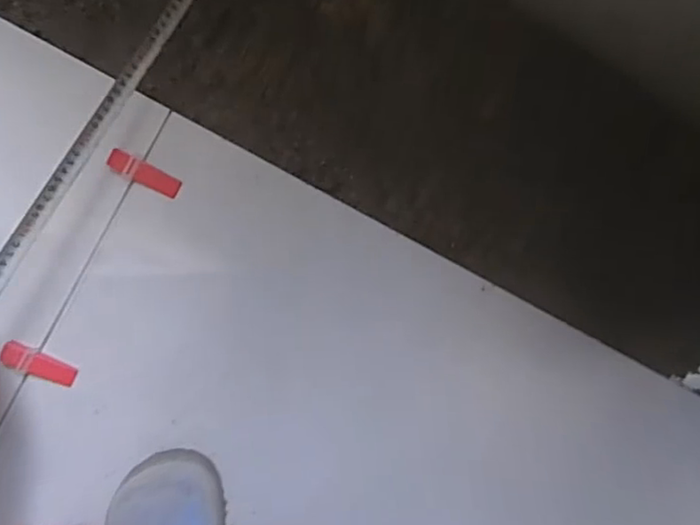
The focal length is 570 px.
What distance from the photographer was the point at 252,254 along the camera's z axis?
617 millimetres

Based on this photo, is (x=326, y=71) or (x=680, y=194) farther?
(x=680, y=194)

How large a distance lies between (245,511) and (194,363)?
166 millimetres

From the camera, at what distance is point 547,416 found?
2.090 ft

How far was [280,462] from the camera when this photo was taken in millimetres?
618

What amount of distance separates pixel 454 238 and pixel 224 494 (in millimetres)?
368

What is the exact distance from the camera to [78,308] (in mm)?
608

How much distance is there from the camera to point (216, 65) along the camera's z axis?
1.984ft

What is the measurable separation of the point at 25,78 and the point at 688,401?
2.584 ft

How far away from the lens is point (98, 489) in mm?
595

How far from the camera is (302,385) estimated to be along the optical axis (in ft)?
2.050

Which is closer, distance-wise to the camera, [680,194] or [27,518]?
[27,518]

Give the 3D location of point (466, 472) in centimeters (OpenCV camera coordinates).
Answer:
(12.9, 23.3, 61.9)

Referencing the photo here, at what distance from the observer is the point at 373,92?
1.997ft

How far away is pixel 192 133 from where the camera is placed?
60.4 centimetres

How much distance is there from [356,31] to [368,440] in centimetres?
44.3

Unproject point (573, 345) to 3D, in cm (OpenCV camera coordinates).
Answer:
(24.7, 9.1, 61.0)

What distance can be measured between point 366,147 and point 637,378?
396 millimetres

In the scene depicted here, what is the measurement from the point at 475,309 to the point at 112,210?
39.6cm

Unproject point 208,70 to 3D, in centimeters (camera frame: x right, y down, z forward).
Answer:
(-14.7, -19.9, 60.5)
